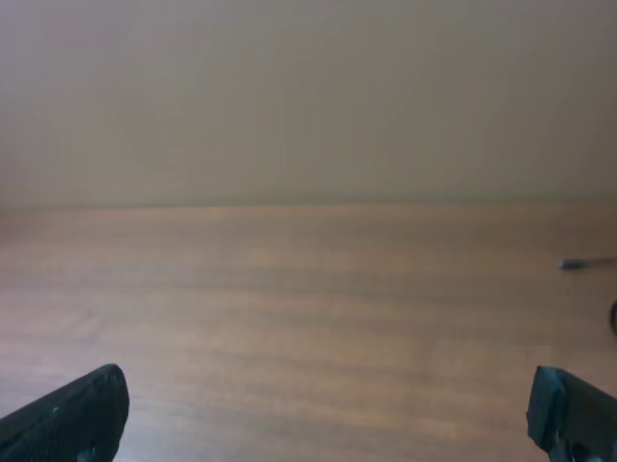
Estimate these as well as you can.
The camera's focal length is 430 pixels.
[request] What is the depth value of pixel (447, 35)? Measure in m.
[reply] About 0.517 metres
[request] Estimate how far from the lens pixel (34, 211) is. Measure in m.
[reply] About 0.853 metres
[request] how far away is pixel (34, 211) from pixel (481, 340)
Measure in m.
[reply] About 0.852 metres
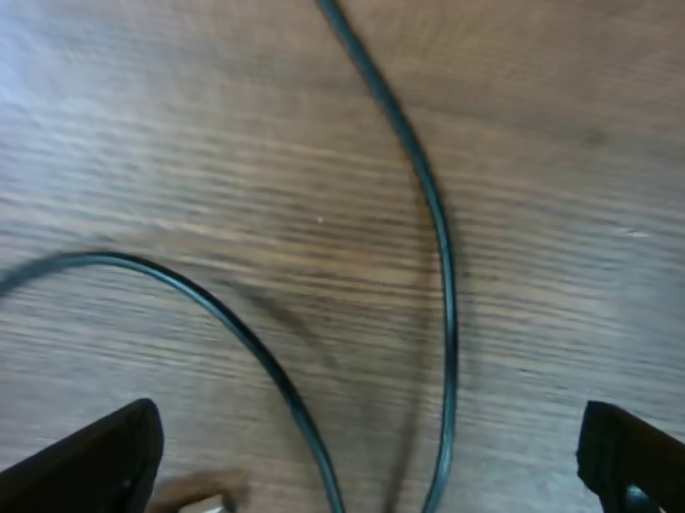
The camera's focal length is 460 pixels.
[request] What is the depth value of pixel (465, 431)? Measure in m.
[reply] About 0.131 metres
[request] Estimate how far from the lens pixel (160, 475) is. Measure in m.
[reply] About 0.135 metres
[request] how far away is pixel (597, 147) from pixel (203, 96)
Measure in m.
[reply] About 0.101 metres
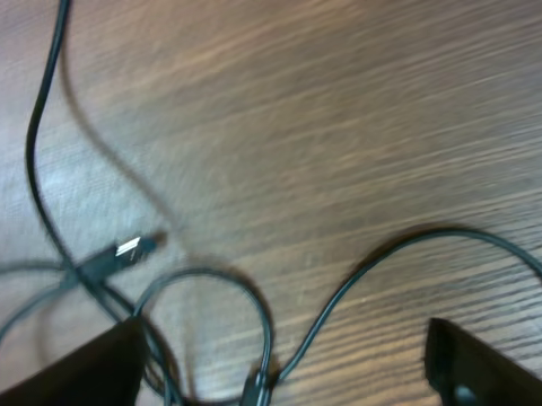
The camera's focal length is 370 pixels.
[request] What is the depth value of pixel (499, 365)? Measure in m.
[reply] About 0.065 metres
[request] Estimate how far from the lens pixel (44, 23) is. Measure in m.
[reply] About 0.175 metres
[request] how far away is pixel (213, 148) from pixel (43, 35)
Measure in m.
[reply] About 0.097 metres
